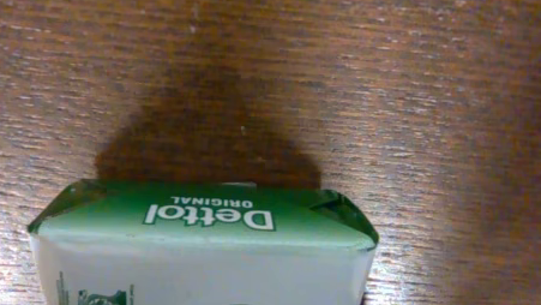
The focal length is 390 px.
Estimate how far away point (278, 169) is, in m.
0.082
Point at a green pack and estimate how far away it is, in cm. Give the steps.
Pixel: (204, 275)
Edges: (46, 297), (360, 297)
Size in pixels = 360 - 46 = 314 px
True size: about 5.0 cm
Depth = focal length * true size / size in pixels = 390 * 5.0 / 314 = 6.2 cm
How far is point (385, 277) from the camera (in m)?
0.093
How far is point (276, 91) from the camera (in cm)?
7.6
